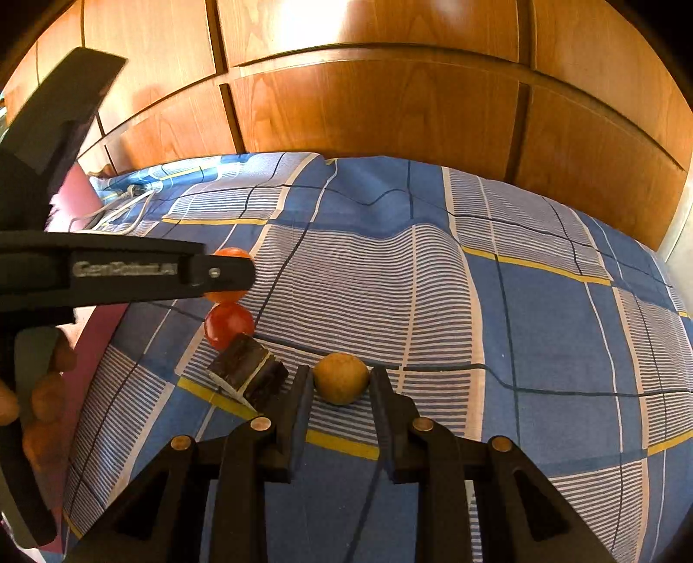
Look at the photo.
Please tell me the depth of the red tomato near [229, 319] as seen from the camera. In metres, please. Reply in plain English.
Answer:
Measured from the camera, the red tomato near [229, 319] is 0.143 metres away.
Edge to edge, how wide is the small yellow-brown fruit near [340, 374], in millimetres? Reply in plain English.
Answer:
Side to side, the width of the small yellow-brown fruit near [340, 374] is about 25 millimetres.
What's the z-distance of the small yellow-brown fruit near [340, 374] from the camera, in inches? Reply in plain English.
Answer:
The distance between the lens and the small yellow-brown fruit near [340, 374] is 4.6 inches.
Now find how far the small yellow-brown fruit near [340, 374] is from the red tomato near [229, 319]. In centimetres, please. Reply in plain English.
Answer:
The straight-line distance between the red tomato near [229, 319] and the small yellow-brown fruit near [340, 374] is 7.2 centimetres.
